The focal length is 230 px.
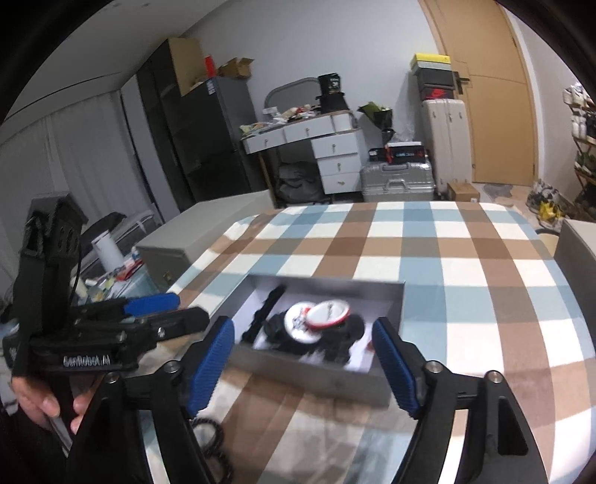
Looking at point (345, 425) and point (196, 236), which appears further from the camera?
point (196, 236)

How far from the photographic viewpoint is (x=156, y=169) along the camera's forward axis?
240.1 centimetres

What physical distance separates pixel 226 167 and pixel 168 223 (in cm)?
140.8

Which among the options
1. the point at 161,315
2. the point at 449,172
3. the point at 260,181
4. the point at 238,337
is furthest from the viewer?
the point at 260,181

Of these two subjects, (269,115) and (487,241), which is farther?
(269,115)

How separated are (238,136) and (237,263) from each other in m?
1.827

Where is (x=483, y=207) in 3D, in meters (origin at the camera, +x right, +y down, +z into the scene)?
(0.401, -0.115, 0.390)

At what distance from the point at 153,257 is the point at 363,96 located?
1963mm

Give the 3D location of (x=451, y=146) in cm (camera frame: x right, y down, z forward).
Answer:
(97.4, -74.3, 115.4)

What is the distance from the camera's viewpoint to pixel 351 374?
0.139 meters

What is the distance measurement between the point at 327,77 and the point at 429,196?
43.21 inches

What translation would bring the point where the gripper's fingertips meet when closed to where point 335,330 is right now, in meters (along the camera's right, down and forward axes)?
(0.026, 0.025, 0.060)

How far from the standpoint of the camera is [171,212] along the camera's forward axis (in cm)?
275.2

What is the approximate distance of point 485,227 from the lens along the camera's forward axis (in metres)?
0.328

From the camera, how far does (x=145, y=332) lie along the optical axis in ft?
0.348

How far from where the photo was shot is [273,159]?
212.3cm

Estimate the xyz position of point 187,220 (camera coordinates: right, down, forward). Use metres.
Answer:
(-0.392, -0.129, 0.697)

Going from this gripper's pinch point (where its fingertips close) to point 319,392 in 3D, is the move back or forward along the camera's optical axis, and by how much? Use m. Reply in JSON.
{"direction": "forward", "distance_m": 0.048}

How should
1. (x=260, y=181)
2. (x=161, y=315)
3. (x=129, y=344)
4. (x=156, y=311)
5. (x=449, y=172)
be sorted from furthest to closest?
(x=260, y=181)
(x=449, y=172)
(x=156, y=311)
(x=161, y=315)
(x=129, y=344)

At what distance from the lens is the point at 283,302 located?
0.878 ft

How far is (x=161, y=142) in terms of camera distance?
6.989 feet

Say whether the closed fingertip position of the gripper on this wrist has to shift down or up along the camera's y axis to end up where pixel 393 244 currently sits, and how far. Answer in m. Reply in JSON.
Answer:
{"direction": "up", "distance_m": 0.059}

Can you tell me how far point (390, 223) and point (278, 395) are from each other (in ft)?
1.191

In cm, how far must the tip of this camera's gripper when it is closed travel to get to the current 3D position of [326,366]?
4.3

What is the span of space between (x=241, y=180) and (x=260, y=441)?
2.106 m

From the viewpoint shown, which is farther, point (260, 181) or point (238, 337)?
point (260, 181)

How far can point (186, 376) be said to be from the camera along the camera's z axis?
67 mm
